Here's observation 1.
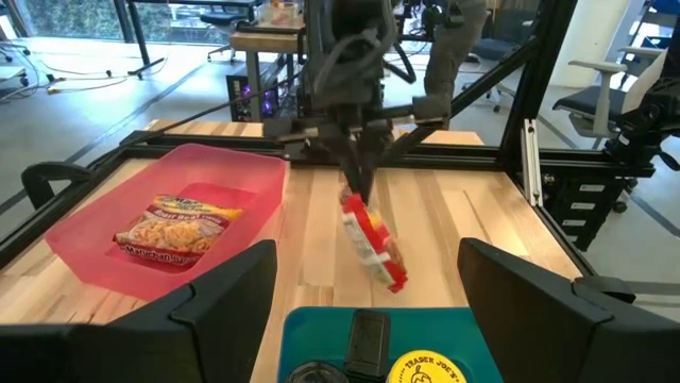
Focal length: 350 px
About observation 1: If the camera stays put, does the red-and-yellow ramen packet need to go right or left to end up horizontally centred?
right
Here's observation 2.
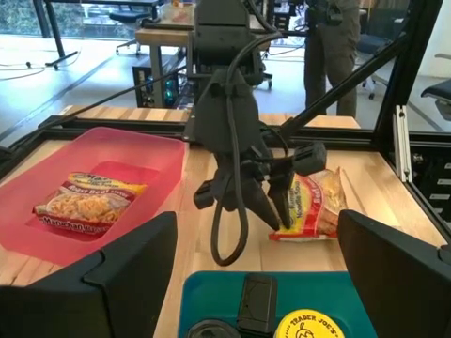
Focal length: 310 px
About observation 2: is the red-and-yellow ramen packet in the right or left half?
left
